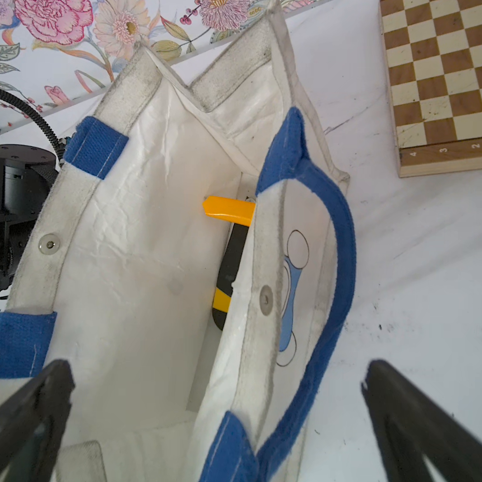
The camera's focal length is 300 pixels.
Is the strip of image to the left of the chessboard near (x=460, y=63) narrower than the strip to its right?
no

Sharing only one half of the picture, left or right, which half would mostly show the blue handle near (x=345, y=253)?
right

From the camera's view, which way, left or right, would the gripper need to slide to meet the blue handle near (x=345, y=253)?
right

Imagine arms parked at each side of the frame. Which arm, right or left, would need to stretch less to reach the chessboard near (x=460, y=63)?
right

